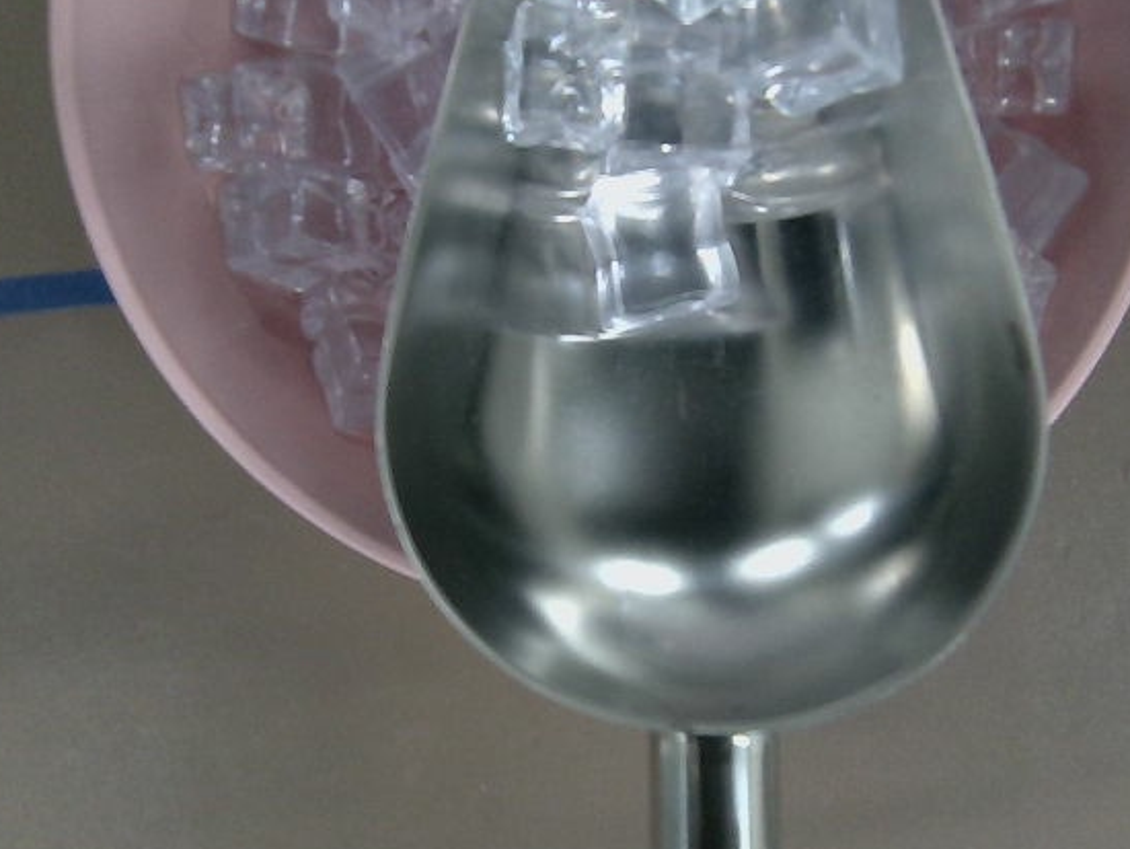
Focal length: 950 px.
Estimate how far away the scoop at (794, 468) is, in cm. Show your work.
Actual size ~ 9.7 cm
Edge pixels: (385, 477), (1041, 464)
Size in pixels = sqrt((1041 - 385)**2 + (477 - 464)**2) = 656 px
Depth = focal length * actual size / size in pixels = 950 * 9.7 / 656 = 14.0 cm
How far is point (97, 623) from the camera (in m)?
0.261
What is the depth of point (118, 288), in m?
0.167
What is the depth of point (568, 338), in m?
0.154
